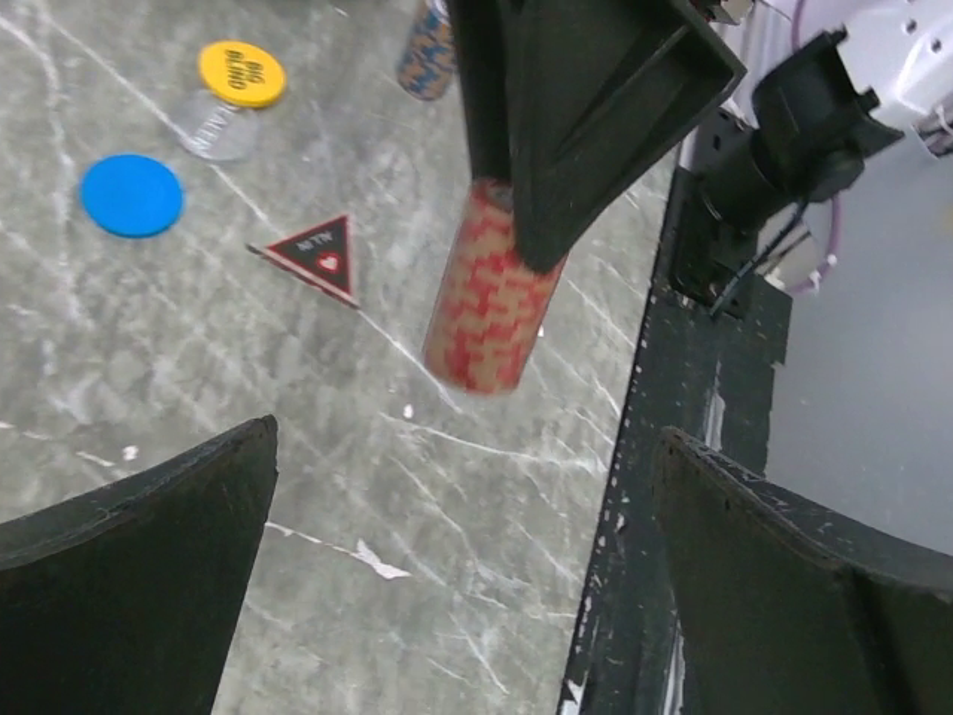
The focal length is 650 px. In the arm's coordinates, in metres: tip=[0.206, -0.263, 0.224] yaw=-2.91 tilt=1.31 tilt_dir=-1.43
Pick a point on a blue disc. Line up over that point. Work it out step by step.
Blue disc: pixel (131, 195)
Where the gripper would land: (332, 546)
Gap right in the image ≈ -0.130 m
Gap up in the image ≈ 0.176 m
Image right, in the arm's axes = (cos(yaw), sin(yaw)) = (cos(-2.91), sin(-2.91)) = (-0.973, -0.230)
Image up, in the arm's axes = (-sin(yaw), cos(yaw)) = (0.230, -0.973)
Move = gap right × image right + gap up × image up = -0.130 × (-0.973, -0.230) + 0.176 × (0.230, -0.973) = (0.167, -0.141) m
Goal = tip + move = (0.206, -0.263) + (0.167, -0.141) = (0.373, -0.404) m
Length of the move = √(0.167² + (-0.141)²) = 0.219 m
Lined up before moving (within 0.02 m)? 0.219 ≥ 0.02, so no
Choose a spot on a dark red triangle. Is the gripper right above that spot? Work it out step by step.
Dark red triangle: pixel (317, 253)
Where the gripper would land: (332, 546)
Gap right in the image ≈ -0.028 m
Gap up in the image ≈ 0.164 m
Image right, in the arm's axes = (cos(yaw), sin(yaw)) = (cos(-2.91), sin(-2.91)) = (-0.973, -0.230)
Image up, in the arm's axes = (-sin(yaw), cos(yaw)) = (0.230, -0.973)
Move = gap right × image right + gap up × image up = -0.028 × (-0.973, -0.230) + 0.164 × (0.230, -0.973) = (0.065, -0.153) m
Goal = tip + move = (0.206, -0.263) + (0.065, -0.153) = (0.271, -0.416) m
Length of the move = √(0.065² + (-0.153)²) = 0.166 m
Lined up (within 0.02 m)? 0.166 ≥ 0.02, so no
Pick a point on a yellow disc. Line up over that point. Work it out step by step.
Yellow disc: pixel (241, 72)
Where the gripper would land: (332, 546)
Gap right in the image ≈ -0.090 m
Gap up in the image ≈ 0.276 m
Image right, in the arm's axes = (cos(yaw), sin(yaw)) = (cos(-2.91), sin(-2.91)) = (-0.973, -0.230)
Image up, in the arm's axes = (-sin(yaw), cos(yaw)) = (0.230, -0.973)
Move = gap right × image right + gap up × image up = -0.090 × (-0.973, -0.230) + 0.276 × (0.230, -0.973) = (0.151, -0.248) m
Goal = tip + move = (0.206, -0.263) + (0.151, -0.248) = (0.357, -0.511) m
Length of the move = √(0.151² + (-0.248)²) = 0.290 m
Lined up before moving (within 0.02 m)? 0.290 ≥ 0.02, so no
